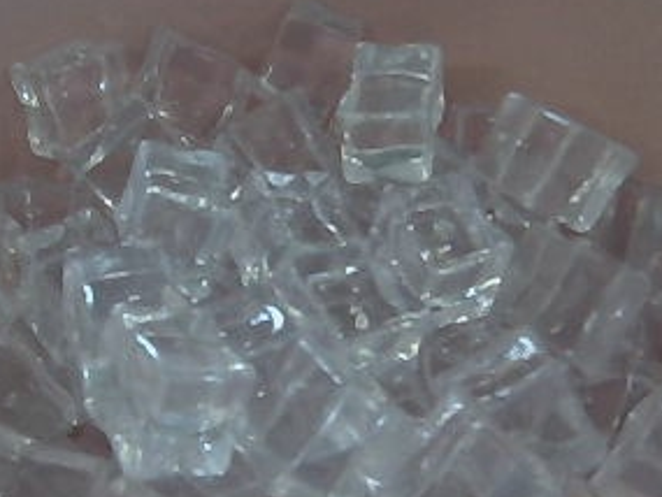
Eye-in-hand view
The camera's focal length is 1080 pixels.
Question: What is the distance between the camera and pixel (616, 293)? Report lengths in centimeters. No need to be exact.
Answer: 22 centimeters

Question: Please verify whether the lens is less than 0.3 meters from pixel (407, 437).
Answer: yes

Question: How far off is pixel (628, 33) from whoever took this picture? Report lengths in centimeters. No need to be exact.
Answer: 24 centimeters

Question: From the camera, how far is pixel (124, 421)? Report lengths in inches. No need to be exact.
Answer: 8 inches

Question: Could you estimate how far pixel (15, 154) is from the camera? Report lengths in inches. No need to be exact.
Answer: 10 inches

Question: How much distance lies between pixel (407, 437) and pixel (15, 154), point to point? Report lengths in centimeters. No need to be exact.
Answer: 12 centimeters

